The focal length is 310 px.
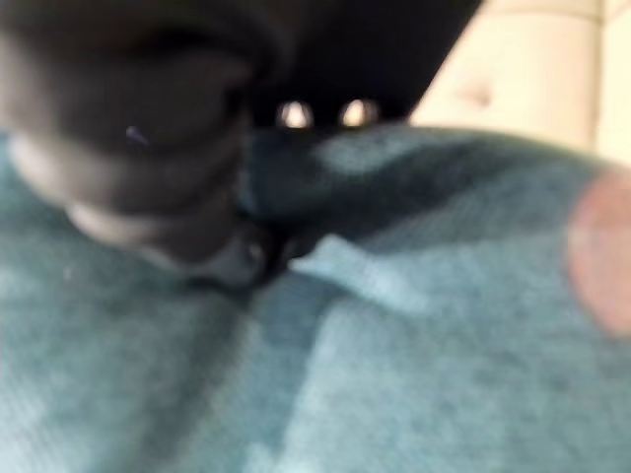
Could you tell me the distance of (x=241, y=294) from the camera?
0.084m

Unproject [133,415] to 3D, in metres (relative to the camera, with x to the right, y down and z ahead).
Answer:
(-0.040, 0.039, 0.074)

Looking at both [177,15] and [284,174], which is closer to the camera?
[177,15]

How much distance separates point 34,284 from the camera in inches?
2.86

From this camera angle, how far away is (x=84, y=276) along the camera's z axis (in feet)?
0.248

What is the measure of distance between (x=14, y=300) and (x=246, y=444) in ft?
0.212

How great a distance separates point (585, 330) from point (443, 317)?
1.22 inches

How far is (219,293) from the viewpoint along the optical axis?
83 mm

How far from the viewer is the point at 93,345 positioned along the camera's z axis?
0.243 feet

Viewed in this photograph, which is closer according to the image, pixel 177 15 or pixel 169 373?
pixel 177 15

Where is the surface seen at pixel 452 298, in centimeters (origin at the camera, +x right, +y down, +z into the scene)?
(3.5, 1.1, 7.2)

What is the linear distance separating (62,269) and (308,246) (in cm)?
5.9

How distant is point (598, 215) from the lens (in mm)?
72

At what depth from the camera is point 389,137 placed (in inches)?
2.95

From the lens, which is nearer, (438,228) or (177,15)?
(177,15)

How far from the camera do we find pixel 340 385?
74mm

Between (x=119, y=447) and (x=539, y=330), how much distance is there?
10.0 centimetres

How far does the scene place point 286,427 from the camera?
75mm

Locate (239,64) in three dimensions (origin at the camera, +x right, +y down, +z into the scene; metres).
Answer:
(-0.010, -0.030, 0.049)

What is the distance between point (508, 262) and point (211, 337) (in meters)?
0.073

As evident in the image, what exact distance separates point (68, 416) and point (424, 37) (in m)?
0.116
